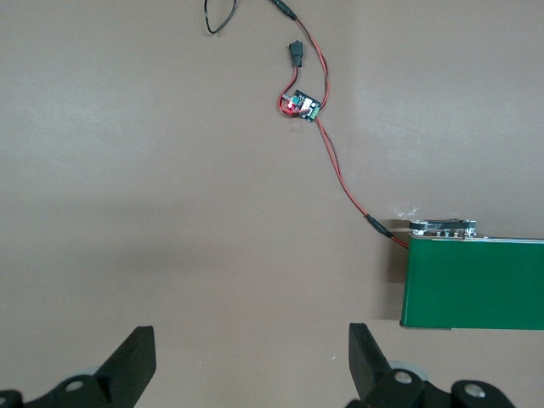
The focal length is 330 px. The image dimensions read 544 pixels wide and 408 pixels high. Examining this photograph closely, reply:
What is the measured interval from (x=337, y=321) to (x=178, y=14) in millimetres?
594

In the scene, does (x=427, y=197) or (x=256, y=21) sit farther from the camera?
(x=427, y=197)

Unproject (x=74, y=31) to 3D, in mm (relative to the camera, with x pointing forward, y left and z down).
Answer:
(526, 323, -284)

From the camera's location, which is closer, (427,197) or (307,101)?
(307,101)

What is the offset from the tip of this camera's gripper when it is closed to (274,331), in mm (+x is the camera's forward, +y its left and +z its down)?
(444, -11, 166)

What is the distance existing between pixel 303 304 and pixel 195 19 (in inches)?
20.44

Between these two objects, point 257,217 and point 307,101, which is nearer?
point 307,101

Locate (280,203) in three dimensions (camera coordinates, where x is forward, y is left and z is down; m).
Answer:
(0.573, -0.011, -0.007)

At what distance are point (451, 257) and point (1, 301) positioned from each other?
783 mm

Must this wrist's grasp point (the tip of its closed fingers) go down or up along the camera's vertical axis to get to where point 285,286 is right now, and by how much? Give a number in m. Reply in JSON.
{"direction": "down", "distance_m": 0.079}

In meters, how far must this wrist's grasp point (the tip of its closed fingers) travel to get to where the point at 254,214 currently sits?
0.415

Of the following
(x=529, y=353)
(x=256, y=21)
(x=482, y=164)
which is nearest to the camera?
(x=256, y=21)

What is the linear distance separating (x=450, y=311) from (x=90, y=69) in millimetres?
710

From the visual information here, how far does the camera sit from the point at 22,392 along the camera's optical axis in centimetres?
61.4

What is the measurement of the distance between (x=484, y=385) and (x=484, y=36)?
622mm

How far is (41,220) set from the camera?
56.9 cm

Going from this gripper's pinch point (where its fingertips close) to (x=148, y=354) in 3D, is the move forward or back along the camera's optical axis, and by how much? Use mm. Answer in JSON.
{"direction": "back", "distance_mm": 20}

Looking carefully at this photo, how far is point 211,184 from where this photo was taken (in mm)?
566

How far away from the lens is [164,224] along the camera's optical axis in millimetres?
575

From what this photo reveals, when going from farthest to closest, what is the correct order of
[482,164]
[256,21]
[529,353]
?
[529,353] > [482,164] > [256,21]

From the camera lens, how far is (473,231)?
547mm

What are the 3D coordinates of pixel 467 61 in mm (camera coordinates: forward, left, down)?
(543, -320, -243)

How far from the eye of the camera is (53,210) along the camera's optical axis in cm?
56.7

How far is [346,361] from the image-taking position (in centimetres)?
61.9

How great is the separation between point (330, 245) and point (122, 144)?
396mm

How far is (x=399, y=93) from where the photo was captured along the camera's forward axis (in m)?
0.549

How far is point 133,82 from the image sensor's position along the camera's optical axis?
0.539m
